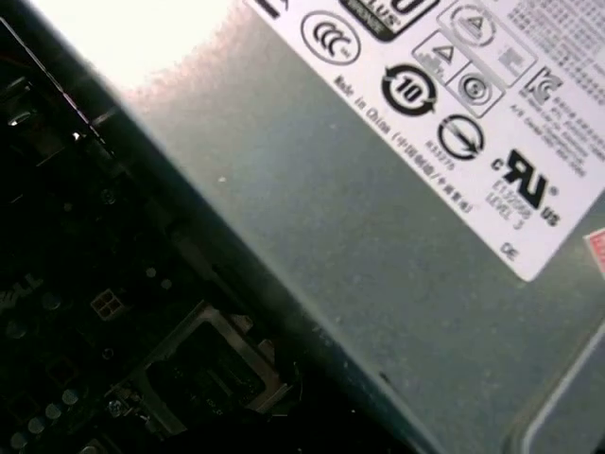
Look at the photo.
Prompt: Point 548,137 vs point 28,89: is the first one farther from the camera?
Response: no

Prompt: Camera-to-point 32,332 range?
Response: 6.2 inches

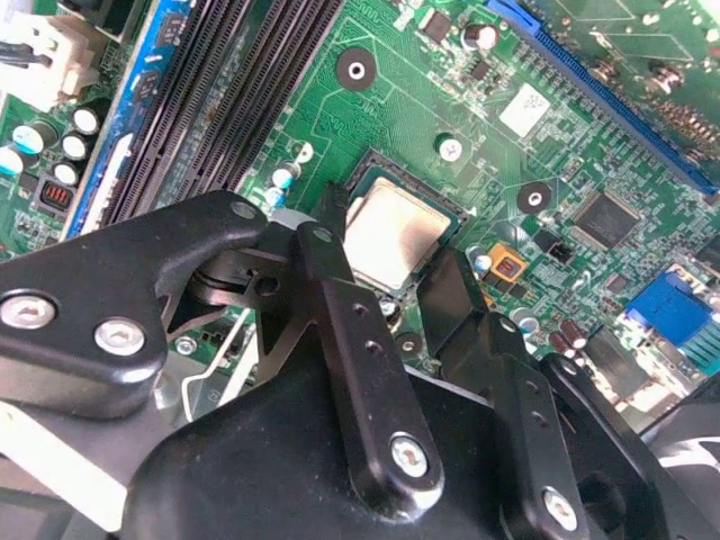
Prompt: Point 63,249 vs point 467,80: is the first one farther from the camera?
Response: no

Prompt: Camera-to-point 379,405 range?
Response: 2.8 inches

